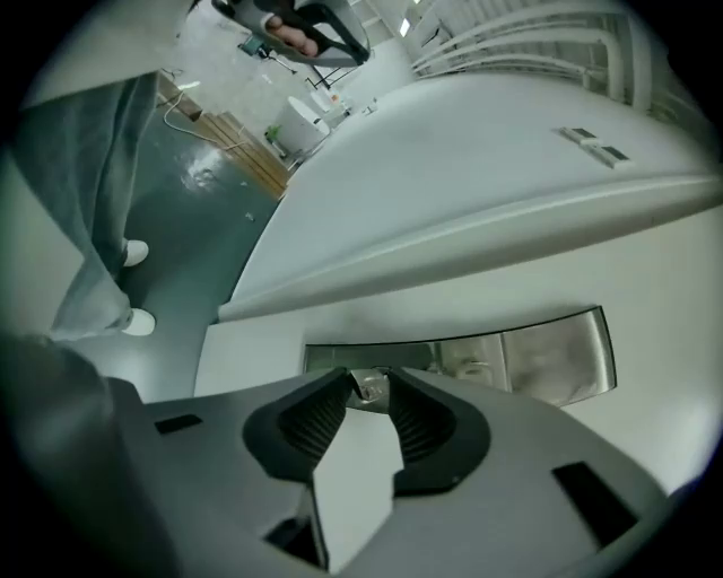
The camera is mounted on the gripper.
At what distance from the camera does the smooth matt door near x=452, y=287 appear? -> About 16.0 centimetres from the camera.
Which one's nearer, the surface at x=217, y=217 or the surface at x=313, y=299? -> The surface at x=313, y=299, I think.
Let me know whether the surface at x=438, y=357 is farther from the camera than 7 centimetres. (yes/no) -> yes
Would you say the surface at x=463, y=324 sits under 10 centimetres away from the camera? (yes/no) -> no
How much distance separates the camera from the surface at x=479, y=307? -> I'd say 13.7 centimetres.
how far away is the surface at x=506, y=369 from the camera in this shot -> I'd estimate 10.2 centimetres.
